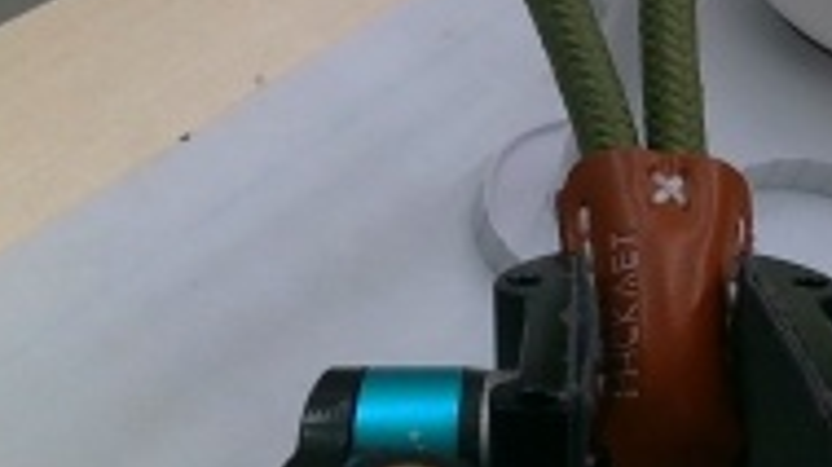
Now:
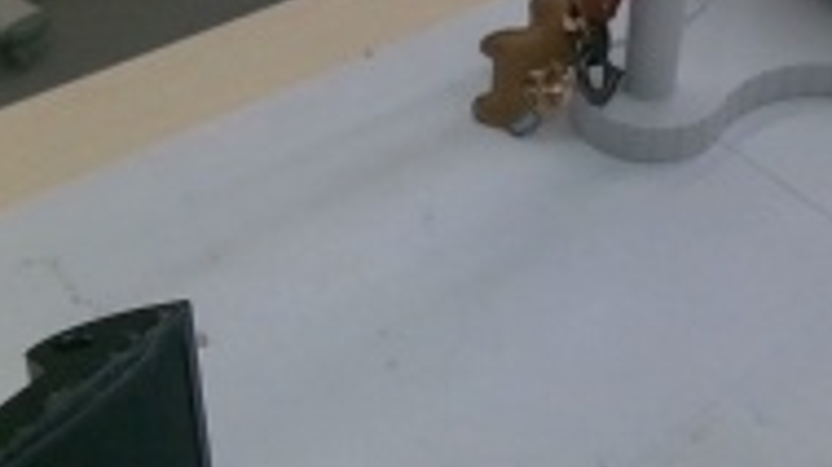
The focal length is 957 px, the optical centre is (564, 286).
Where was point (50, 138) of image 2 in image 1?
out of view
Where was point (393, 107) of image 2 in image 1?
[234, 238]
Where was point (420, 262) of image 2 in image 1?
out of view
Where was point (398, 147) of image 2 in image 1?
[250, 312]
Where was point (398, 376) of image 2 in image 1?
out of view
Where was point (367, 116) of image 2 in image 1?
[198, 258]
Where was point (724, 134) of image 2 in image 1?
hidden
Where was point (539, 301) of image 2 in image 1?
out of view
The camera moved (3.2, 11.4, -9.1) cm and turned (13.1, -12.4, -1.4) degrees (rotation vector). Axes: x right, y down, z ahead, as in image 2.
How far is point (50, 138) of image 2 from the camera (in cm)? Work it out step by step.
In image 1: out of view, so can't triangulate
Depth by eye: about 36.9 cm
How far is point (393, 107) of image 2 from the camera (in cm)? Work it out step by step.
In image 1: (234, 238)
Lens distortion: small
Corrected for the turn = (234, 238) rotated by (-13.1, 12.4, 1.4) degrees = (449, 451)
Shift in y = 451 - 107 = 344 px
Pixels from centre = 451 - 286 = 165 px
Depth = (focal length * move down - pixels from centre * move ahead) / shift = (957 * 11.4 - 165 * (-9.1)) / 344 = (10909.8 - (-1501.5)) / 344 = 12411.3 / 344 = 36.1 cm
